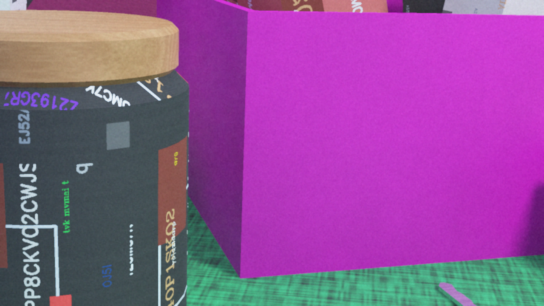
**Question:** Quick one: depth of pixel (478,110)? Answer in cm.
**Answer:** 38.4

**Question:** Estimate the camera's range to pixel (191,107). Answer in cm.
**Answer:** 47.0

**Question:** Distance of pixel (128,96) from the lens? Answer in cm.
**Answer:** 23.3

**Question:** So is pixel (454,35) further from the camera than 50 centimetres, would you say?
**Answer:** no

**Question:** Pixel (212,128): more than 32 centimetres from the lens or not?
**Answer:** yes

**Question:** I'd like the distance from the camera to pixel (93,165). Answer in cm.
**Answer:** 22.9

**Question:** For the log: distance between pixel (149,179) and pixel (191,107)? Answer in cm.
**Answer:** 23.1

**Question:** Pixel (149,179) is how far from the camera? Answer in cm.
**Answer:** 24.2

